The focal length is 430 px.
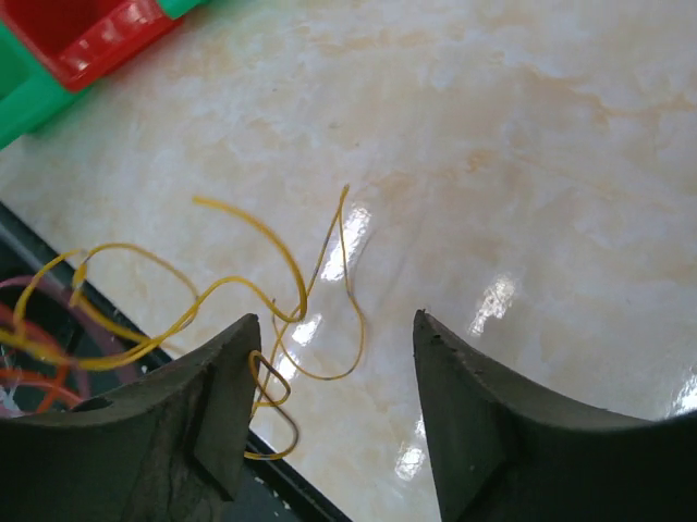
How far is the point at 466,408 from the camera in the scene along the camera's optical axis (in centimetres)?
8.7

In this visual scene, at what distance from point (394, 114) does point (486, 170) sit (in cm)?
6.6

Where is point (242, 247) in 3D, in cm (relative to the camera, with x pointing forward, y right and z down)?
(29.4, -7.3, -1.2)

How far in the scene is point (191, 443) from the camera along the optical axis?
0.258 feet

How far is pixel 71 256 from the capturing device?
380mm

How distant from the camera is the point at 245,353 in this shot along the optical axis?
0.122 m

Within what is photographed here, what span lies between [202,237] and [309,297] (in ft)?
0.338

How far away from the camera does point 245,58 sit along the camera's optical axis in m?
0.313

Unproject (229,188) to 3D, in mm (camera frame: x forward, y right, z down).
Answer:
(305, -85, -54)

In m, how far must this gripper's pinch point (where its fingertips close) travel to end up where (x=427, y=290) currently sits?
0.096

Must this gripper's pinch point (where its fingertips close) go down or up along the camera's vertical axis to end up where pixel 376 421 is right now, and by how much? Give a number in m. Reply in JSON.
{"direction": "down", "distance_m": 0.067}

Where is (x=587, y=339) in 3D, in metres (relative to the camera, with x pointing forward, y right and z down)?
(0.197, 0.111, 0.035)

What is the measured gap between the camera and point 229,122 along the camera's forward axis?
12.32 inches

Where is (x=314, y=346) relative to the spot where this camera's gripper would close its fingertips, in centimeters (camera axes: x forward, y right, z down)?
(11.1, -1.7, 3.0)

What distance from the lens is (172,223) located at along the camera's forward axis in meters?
0.327

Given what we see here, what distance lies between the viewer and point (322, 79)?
280 mm

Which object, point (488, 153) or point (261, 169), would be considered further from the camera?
point (261, 169)

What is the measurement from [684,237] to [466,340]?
0.106 metres

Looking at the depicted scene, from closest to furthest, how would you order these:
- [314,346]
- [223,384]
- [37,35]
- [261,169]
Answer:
[223,384], [314,346], [261,169], [37,35]

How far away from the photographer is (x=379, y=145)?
25.6cm

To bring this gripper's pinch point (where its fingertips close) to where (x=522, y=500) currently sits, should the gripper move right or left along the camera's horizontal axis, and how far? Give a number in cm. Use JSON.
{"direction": "right", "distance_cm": 3.0}

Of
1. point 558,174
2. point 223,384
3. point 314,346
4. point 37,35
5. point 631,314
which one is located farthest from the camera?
point 37,35

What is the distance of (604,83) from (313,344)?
20.8 centimetres

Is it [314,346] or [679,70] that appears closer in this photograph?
[679,70]

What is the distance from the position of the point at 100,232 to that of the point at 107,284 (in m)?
0.048

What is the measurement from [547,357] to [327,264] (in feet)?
0.430

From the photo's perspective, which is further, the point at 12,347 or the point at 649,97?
the point at 12,347
